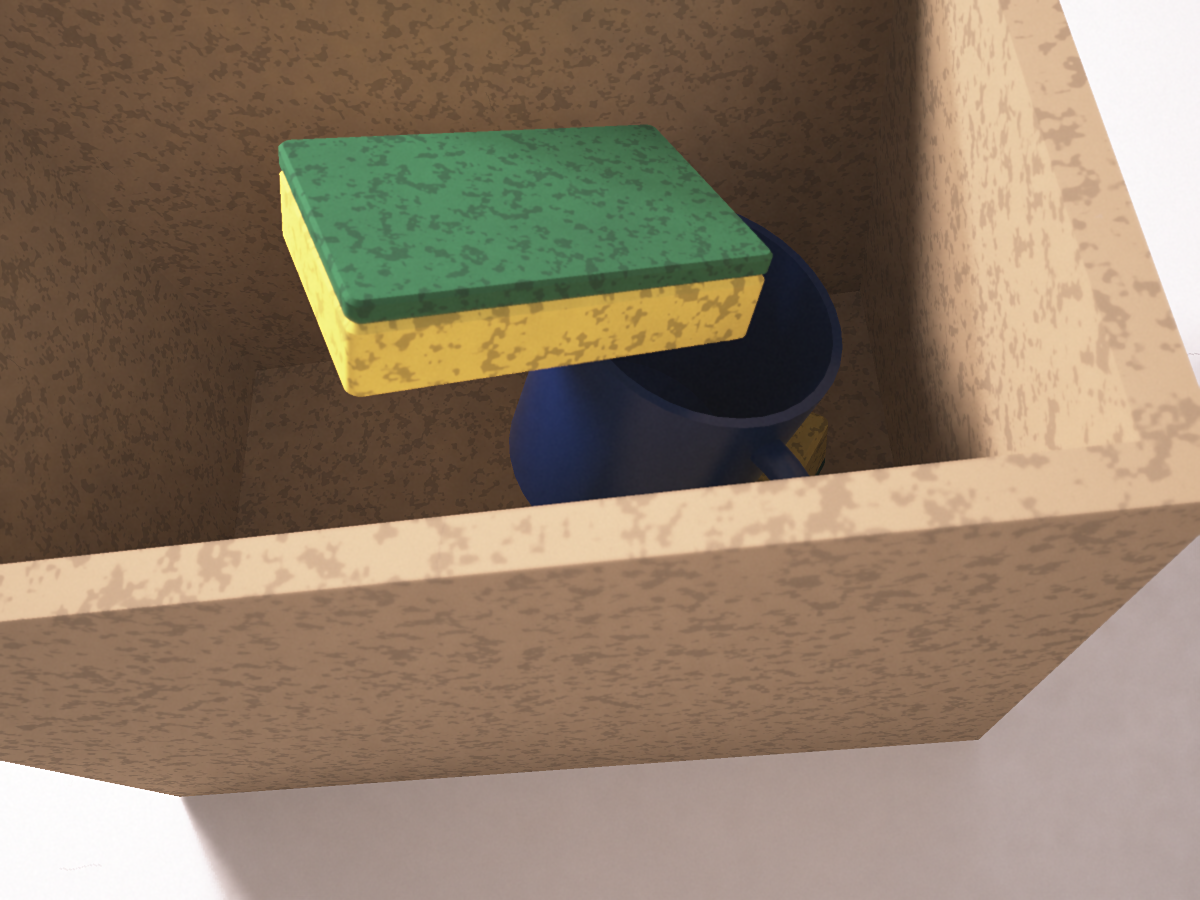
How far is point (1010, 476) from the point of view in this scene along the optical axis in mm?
152

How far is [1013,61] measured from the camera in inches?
7.45

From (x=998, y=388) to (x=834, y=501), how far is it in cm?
9.2

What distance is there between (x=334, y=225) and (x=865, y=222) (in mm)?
237

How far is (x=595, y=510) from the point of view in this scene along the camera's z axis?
161 mm

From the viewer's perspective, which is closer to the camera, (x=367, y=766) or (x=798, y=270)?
(x=798, y=270)

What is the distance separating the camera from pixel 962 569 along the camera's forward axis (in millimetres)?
169

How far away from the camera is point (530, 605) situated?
0.177 meters

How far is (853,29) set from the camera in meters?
0.297

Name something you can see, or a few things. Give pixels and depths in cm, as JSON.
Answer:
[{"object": "sponge", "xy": [510, 251], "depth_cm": 21.5}]

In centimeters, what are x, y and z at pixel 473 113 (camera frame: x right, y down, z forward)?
(-4.2, -11.1, 32.1)

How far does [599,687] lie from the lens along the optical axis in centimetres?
24.0

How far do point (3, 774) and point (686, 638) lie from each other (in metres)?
0.338

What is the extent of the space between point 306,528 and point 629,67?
0.764 feet

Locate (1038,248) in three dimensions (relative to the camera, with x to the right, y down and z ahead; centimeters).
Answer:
(8.4, -3.9, 18.7)

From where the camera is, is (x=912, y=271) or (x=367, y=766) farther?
(x=367, y=766)

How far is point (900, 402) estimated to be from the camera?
1.164 ft
